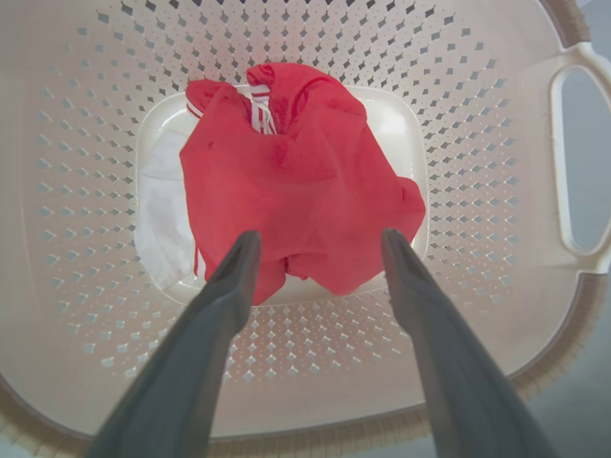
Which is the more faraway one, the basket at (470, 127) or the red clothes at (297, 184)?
the basket
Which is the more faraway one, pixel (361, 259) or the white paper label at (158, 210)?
the white paper label at (158, 210)
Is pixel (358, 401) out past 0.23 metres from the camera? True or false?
false
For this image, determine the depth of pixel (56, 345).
around 17.7 centimetres
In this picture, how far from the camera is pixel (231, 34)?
around 21.3 centimetres
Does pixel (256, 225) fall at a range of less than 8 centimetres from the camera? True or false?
false
